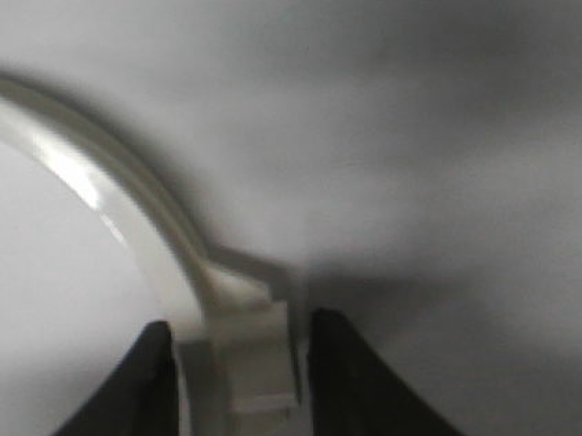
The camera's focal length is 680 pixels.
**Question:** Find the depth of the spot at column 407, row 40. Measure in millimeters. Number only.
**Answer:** 116

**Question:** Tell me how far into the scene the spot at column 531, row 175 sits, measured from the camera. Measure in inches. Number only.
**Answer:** 4.7

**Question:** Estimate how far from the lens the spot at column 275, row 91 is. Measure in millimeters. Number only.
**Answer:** 117

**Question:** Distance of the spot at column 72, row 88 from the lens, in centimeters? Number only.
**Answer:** 11.7

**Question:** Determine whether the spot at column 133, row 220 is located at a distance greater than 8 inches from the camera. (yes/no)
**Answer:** no

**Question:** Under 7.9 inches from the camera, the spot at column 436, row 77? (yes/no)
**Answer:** yes

